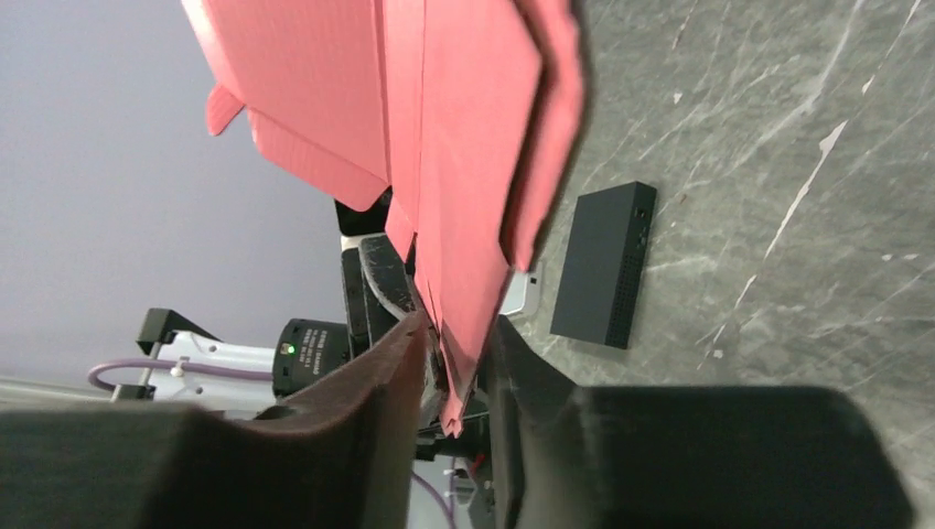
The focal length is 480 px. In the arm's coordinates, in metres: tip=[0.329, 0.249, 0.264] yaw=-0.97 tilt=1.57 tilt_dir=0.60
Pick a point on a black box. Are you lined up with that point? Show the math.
Black box: at (609, 239)
Where the gripper would land if lowered straight down: (925, 446)
Error right in the image ≈ -0.137 m
Error up in the image ≈ 0.239 m
Image right, in the arm's axes = (cos(yaw), sin(yaw)) = (cos(-0.97), sin(-0.97)) = (0.565, -0.825)
Image up, in the arm's axes = (-sin(yaw), cos(yaw)) = (0.825, 0.565)
Move = error right × image right + error up × image up = -0.137 × (0.565, -0.825) + 0.239 × (0.825, 0.565) = (0.120, 0.248) m
Goal = tip + move = (0.329, 0.249) + (0.120, 0.248) = (0.449, 0.497) m
Distance to move = √(0.120² + 0.248²) = 0.276 m
Lined up (within 0.02 m)? 0.276 ≥ 0.02, so no
